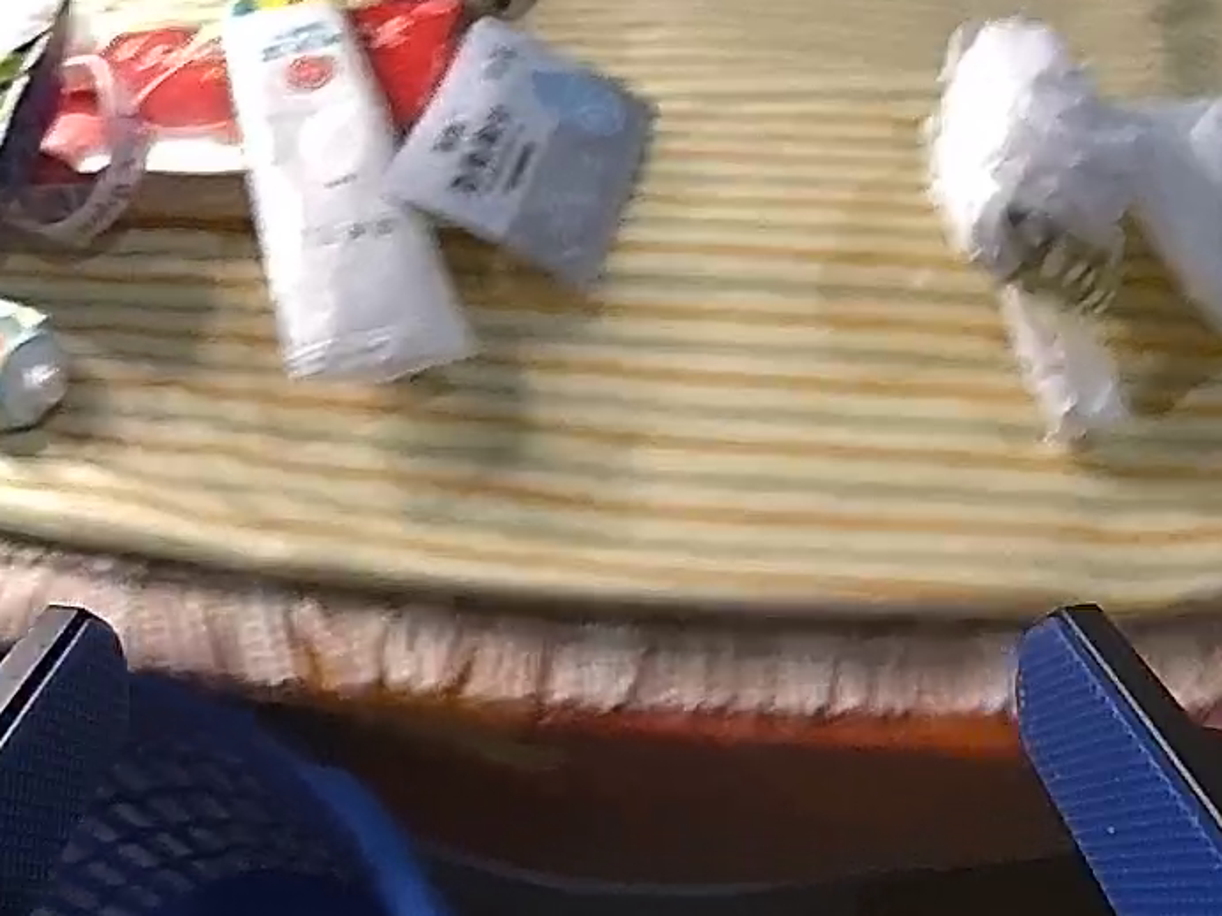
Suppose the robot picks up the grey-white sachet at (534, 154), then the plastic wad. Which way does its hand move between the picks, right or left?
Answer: right
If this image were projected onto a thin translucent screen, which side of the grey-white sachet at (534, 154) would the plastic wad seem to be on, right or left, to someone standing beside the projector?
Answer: right
